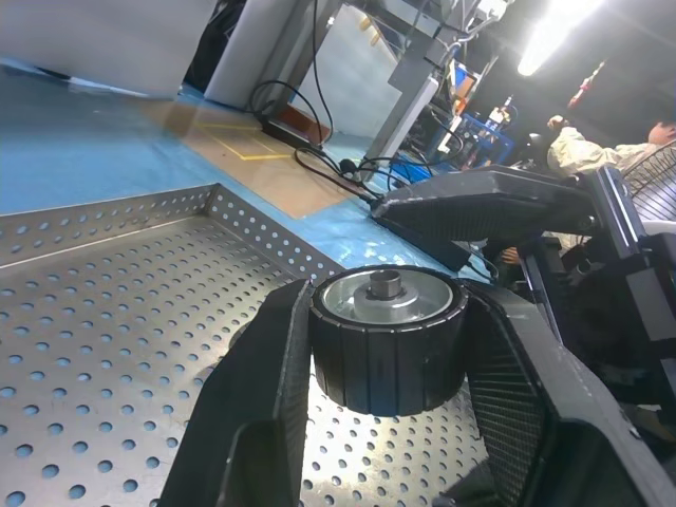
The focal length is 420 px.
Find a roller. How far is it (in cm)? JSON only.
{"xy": [388, 336], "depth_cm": 8.5}
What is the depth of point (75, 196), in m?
0.327
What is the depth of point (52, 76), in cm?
53.3
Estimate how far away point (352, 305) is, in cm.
10.0
